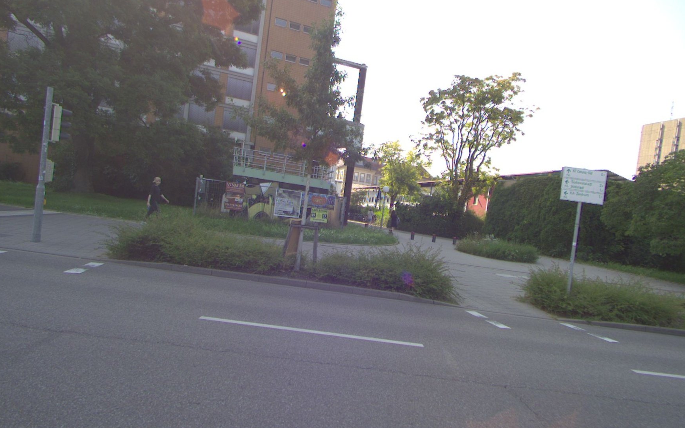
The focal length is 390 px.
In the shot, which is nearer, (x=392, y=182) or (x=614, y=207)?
(x=614, y=207)

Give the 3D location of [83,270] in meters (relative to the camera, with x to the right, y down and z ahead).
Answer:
(-4.75, 1.00, 7.24)

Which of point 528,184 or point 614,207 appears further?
point 528,184

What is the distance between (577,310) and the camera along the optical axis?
8.64 meters

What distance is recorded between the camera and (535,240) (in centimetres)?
2917

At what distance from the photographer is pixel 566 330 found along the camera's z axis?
292 inches

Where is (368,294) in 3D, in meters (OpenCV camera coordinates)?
(0.56, 1.65, 8.20)

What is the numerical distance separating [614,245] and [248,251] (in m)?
27.3

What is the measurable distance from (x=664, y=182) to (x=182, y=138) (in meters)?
24.0

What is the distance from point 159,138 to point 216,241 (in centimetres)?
1248

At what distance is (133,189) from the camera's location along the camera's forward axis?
30.4m

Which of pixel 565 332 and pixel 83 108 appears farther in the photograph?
pixel 83 108

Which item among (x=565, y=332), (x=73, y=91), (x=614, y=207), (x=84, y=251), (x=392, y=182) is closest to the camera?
(x=565, y=332)

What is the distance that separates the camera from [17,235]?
993 cm

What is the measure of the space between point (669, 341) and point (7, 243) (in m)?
14.4

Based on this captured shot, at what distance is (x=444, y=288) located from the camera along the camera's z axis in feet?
28.2

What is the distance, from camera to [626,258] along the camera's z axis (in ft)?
88.4

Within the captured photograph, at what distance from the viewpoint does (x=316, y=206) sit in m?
18.6

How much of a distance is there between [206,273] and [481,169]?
39538 mm

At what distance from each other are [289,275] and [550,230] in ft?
79.4

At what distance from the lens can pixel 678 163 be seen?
721 inches

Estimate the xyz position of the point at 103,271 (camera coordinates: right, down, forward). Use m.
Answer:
(-4.47, 1.04, 7.39)

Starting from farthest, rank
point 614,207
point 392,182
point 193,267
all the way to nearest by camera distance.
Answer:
1. point 392,182
2. point 614,207
3. point 193,267
